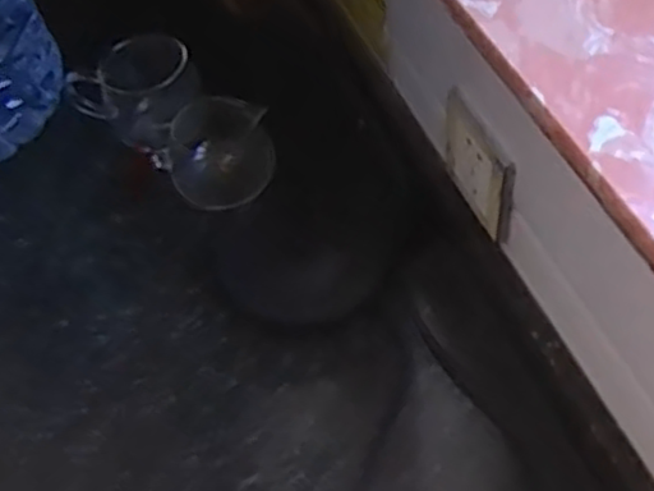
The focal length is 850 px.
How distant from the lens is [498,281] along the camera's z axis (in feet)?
2.075

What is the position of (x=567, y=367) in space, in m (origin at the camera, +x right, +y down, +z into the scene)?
(0.163, 0.083, 0.581)

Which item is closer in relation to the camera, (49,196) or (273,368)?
(273,368)

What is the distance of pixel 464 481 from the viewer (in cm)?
59.2

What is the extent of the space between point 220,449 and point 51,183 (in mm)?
333

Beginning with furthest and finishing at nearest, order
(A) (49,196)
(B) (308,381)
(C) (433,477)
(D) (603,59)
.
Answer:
1. (A) (49,196)
2. (B) (308,381)
3. (C) (433,477)
4. (D) (603,59)

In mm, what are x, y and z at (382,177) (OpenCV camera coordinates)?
(48, -60, 741)

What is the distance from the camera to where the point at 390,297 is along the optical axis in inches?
27.20

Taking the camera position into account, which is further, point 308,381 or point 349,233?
point 349,233

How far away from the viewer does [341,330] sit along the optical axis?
0.685 m

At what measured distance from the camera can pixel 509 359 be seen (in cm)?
61.2

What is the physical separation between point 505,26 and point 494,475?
0.301m

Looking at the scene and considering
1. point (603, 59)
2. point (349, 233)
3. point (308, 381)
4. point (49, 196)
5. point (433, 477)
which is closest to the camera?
point (603, 59)

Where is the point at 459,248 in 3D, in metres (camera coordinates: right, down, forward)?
(0.105, 0.002, 0.676)

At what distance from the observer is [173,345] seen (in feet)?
2.191

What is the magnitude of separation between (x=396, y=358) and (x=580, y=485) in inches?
6.50

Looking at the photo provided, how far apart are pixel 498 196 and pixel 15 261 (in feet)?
1.381

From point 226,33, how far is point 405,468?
56.8 cm

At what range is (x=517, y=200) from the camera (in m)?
0.578

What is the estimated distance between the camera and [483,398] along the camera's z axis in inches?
24.29

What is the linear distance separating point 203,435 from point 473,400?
0.655 feet

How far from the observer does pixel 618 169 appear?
46.0 centimetres

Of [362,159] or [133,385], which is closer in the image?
[133,385]
